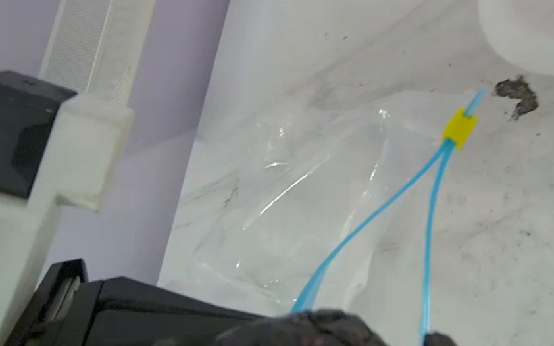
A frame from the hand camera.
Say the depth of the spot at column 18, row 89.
It's roughly 13.1 centimetres from the lens.
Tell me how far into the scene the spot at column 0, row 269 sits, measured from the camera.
Looks like 14.6 centimetres.
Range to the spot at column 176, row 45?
Estimated at 72.3 centimetres.
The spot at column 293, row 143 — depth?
That's 47.9 centimetres.
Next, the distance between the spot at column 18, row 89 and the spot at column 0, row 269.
approx 5.3 centimetres
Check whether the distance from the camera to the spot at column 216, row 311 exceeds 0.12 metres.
Yes.
